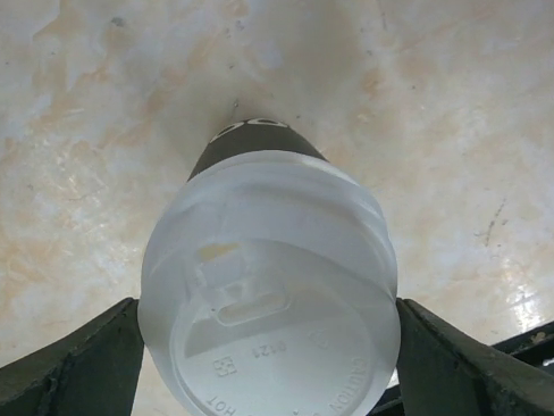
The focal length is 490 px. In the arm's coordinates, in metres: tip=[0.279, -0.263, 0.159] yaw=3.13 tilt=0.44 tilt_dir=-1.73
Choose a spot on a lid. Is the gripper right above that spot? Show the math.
Lid: pixel (269, 305)
Going straight down, the gripper lands at: (268, 311)
Error right in the image ≈ 0.000 m
Error up in the image ≈ 0.011 m
Image right, in the arm's axes = (cos(yaw), sin(yaw)) = (cos(3.13), sin(3.13)) = (-1.000, 0.012)
Image up, in the arm's axes = (-sin(yaw), cos(yaw)) = (-0.012, -1.000)
Move = error right × image right + error up × image up = 0.000 × (-1.000, 0.012) + 0.011 × (-0.012, -1.000) = (0.000, -0.011) m
Target = tip + move = (0.279, -0.263) + (0.000, -0.011) = (0.279, -0.274) m
Distance to move = √(0.000² + (-0.011)²) = 0.011 m
Lined up (within 0.02 m)? 0.011 < 0.02, so yes
